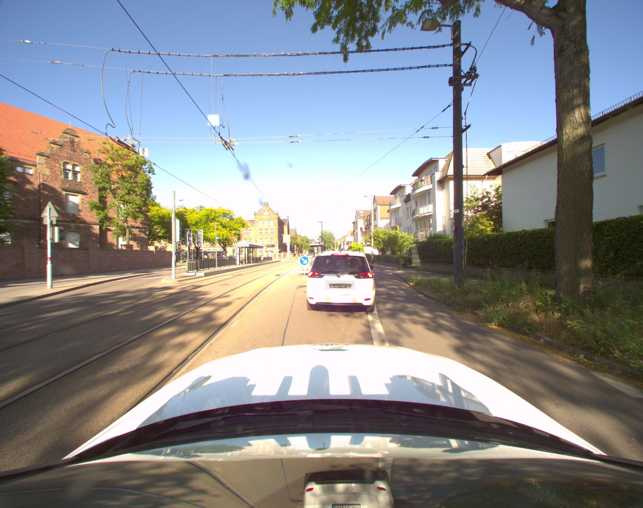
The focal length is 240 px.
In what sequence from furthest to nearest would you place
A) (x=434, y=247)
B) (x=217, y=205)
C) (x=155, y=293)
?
1. (x=217, y=205)
2. (x=434, y=247)
3. (x=155, y=293)

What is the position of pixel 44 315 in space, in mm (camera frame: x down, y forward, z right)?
(1733, 6732, -7889)

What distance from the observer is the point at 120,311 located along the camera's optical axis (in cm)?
701

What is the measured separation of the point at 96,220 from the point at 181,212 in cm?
2488

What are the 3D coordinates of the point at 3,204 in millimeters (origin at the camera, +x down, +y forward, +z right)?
(-3177, 16102, -21606)

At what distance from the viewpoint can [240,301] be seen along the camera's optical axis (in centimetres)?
818

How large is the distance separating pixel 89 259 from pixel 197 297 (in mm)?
18696

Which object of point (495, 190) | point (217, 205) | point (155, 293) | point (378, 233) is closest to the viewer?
point (155, 293)

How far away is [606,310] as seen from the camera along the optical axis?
4.04 metres

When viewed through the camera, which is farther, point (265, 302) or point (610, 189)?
point (610, 189)

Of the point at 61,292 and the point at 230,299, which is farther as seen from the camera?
the point at 61,292

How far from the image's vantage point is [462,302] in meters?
6.38

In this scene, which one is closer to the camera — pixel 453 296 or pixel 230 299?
pixel 453 296

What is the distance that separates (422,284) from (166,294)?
10661 millimetres

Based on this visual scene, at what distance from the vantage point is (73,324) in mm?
5687

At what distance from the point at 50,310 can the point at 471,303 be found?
12.1m

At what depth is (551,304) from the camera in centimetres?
461

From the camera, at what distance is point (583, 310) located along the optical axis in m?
4.13

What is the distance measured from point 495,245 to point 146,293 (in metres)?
15.6

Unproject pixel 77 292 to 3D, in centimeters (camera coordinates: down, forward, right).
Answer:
(179, 1099, -1134)

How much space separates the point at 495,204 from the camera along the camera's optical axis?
17.4 meters

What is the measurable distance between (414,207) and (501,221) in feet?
43.0

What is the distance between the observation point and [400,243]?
27693 mm
